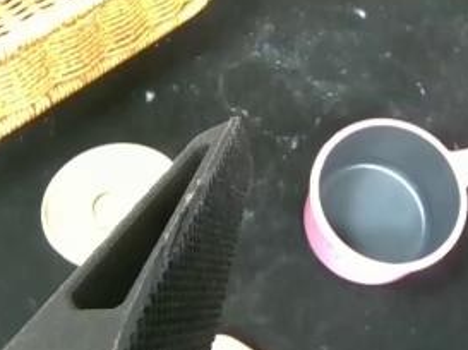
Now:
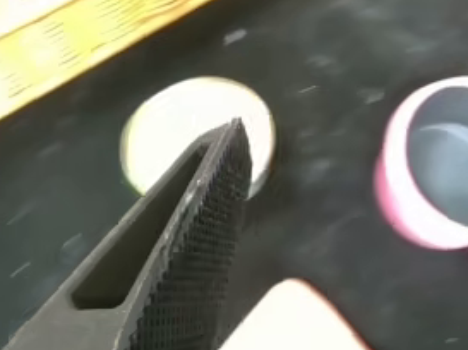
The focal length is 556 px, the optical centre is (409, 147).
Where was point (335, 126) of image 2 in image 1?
[256, 175]
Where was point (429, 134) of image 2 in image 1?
[351, 174]
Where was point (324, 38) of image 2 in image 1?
[240, 90]
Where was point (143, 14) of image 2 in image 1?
[51, 82]
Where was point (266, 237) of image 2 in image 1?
hidden
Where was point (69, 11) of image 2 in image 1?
out of view
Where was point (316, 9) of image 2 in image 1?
[230, 63]
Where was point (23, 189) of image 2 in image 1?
out of view
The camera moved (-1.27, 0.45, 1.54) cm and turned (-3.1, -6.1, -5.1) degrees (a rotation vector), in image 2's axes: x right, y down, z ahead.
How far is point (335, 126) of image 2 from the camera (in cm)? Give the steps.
Match in image 1: (256, 175)
Lens distortion: small
With the camera's turn undone = (256, 175) rotated by (3.1, 6.1, 5.1) degrees = (318, 134)
Disparity in x = 318 - 335 = -17 px
Pixels from centre = 318 - 409 = -91 px
Depth = (focal length * move right - pixels from centre * move ahead) / disparity = (556 * (-1.27) - (-91) * 1.54) / (-17) = (-706.12 - (-140.14)) / (-17) = -565.98 / (-17) = 33.3 cm
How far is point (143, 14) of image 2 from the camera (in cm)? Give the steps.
Match in image 1: (51, 82)
Lens distortion: small
With the camera's turn undone = (51, 82) rotated by (3.1, 6.1, 5.1) degrees = (135, 28)
Disparity in y = 28 - 14 = 14 px
Pixels from centre = 28 - 147 = -119 px
Depth = (focal length * move down - pixels from centre * move ahead) / disparity = (556 * 0.45 - (-119) * 1.54) / 14 = (250.2 - (-183.26)) / 14 = 433.46 / 14 = 31.0 cm
